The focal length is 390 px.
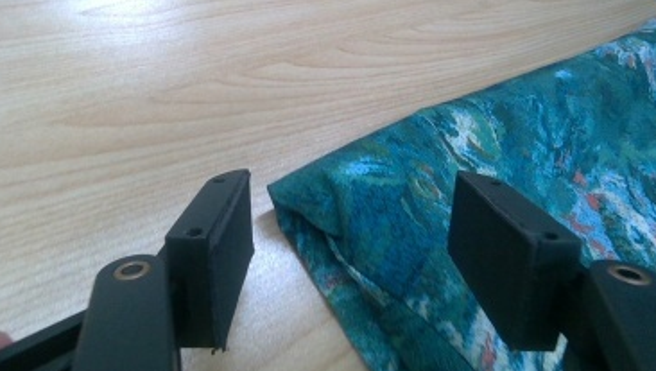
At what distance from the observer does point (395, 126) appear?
14.7cm

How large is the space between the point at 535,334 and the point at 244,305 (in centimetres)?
7.9

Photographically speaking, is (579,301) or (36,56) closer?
(579,301)

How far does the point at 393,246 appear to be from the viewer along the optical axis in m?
0.114

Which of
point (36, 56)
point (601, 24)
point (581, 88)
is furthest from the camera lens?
point (601, 24)

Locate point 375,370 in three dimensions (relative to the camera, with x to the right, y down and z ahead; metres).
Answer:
(0.014, 0.055, 0.116)

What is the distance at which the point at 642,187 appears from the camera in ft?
0.629

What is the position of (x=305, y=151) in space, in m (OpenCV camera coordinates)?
(-0.009, -0.014, 0.154)

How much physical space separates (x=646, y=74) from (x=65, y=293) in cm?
28.3

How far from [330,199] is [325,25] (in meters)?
0.116

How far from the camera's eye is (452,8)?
241 mm

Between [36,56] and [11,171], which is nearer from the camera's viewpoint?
[11,171]

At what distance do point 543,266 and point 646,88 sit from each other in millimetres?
206

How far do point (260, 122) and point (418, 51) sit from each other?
0.338 feet

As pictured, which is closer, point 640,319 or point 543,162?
point 640,319

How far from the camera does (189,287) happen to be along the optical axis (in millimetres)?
70

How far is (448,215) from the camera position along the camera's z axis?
127 millimetres

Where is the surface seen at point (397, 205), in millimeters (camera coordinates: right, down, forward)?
(21, 6, 118)

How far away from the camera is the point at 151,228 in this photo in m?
0.122

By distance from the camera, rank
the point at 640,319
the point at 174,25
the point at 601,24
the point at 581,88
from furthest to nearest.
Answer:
1. the point at 601,24
2. the point at 581,88
3. the point at 174,25
4. the point at 640,319

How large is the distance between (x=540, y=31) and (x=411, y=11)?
0.307 feet

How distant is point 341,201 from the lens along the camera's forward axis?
118mm

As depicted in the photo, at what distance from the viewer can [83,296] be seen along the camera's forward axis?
4.22 inches
